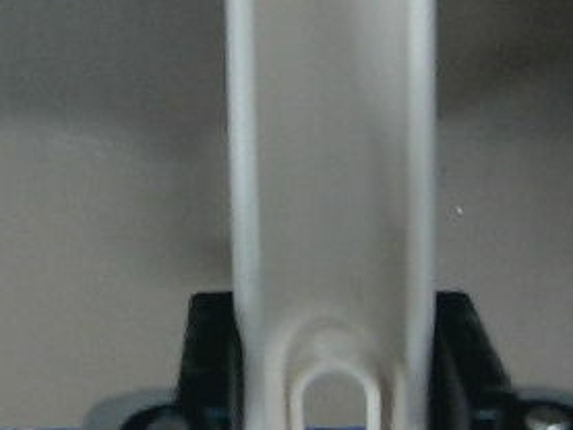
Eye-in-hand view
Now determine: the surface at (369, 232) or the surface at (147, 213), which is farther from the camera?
The surface at (147, 213), I'd say.
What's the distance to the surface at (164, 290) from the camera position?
It's 23.3 cm away.
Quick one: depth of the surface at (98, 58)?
Its depth is about 21.0 cm.
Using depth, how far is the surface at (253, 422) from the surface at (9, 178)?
That's roughly 9.6 cm.
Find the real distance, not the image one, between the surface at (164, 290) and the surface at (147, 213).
The distance is about 2.0 cm.
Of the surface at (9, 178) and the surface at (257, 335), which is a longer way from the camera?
That would be the surface at (9, 178).
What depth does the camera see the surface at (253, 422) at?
Roughly 15.9 cm.
